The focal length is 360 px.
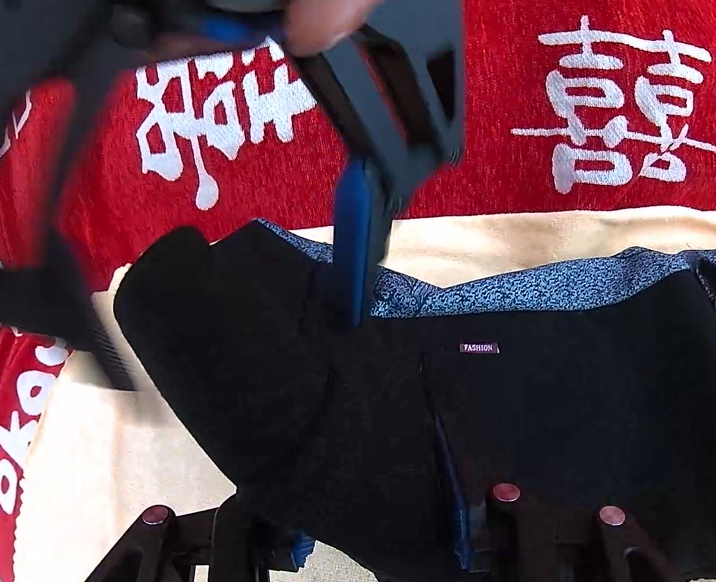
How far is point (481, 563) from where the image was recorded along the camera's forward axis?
5.6 cm

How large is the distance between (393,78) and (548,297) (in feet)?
0.47

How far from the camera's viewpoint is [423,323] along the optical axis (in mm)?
165

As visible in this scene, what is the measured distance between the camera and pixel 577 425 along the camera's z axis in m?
0.12

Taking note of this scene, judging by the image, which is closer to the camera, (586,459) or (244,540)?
(244,540)

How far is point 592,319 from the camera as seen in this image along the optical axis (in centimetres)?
15.8

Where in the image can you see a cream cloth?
[552,239]

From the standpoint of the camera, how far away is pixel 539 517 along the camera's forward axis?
5.7cm

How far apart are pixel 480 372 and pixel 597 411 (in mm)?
59

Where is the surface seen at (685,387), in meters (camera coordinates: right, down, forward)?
(0.159, 0.041, 0.114)

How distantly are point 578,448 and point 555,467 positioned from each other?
1.4 cm

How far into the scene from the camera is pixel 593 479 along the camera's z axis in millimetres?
107

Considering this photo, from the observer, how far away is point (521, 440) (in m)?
0.12

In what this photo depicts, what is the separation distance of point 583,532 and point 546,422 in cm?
8.0

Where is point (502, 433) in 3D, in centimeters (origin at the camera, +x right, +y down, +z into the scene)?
(5.8, 5.6, 12.6)

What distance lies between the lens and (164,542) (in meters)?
0.05
